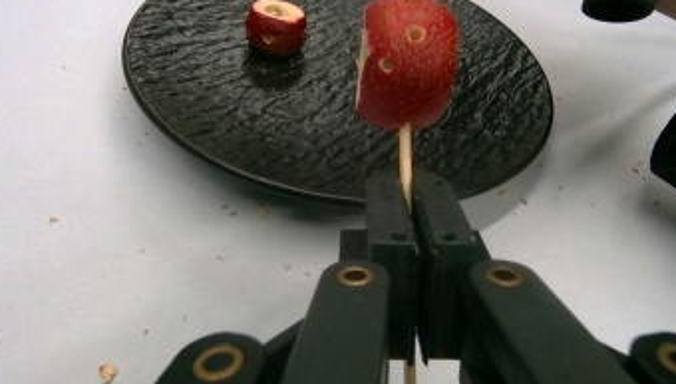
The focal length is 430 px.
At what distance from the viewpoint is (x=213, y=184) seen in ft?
0.576

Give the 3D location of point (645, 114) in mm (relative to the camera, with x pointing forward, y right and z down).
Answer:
(252, 188, -47)

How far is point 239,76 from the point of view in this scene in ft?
0.677

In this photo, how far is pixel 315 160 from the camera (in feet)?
0.562

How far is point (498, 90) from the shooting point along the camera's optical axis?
8.65 inches

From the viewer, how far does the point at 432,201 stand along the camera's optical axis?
9.0 cm

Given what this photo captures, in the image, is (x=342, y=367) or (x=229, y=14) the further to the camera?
(x=229, y=14)

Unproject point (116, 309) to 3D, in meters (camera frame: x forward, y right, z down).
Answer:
(0.138, -0.069, 0.036)

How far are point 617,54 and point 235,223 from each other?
0.978 feet

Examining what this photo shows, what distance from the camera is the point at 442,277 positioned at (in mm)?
76

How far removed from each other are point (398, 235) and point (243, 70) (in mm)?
156

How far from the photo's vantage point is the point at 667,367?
0.174ft

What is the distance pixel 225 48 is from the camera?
21.8 centimetres

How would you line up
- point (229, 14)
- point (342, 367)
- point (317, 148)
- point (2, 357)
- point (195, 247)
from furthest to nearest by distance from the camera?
point (229, 14)
point (317, 148)
point (195, 247)
point (2, 357)
point (342, 367)

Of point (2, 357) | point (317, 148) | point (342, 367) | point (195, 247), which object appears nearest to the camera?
point (342, 367)

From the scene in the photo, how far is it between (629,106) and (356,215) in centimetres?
20.2

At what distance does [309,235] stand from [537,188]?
0.365 feet

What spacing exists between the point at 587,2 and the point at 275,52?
0.457 feet

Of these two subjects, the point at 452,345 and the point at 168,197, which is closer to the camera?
the point at 452,345

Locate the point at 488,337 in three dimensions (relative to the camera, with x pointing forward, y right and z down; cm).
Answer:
(6.3, 2.2, 2.1)

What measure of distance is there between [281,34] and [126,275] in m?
0.130

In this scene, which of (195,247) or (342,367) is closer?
(342,367)

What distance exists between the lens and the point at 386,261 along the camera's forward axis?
0.078 metres
